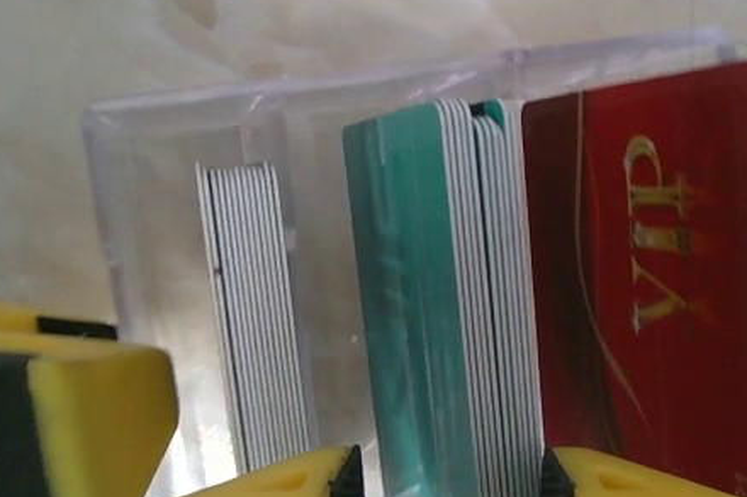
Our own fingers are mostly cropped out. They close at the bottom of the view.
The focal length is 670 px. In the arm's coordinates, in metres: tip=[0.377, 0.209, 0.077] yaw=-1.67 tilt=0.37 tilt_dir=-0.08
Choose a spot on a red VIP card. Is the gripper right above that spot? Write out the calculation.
Red VIP card: pixel (651, 216)
Where the gripper would land: (454, 478)
Error right in the image ~ 0.028 m
Error up in the image ~ 0.037 m
Image right, in the arm's axes = (cos(yaw), sin(yaw)) = (cos(-1.67), sin(-1.67)) = (-0.099, -0.995)
Image up, in the arm's axes = (-sin(yaw), cos(yaw)) = (0.995, -0.099)
Move = error right * image right + error up * image up = 0.028 * (-0.099, -0.995) + 0.037 * (0.995, -0.099) = (0.034, -0.032) m
New position = tip + move = (0.377, 0.209) + (0.034, -0.032) = (0.411, 0.177) m
Distance to move = sqrt(0.034**2 + (-0.032)**2) = 0.047 m
Lined up (within 0.02 m)? 0.047 >= 0.02, so no
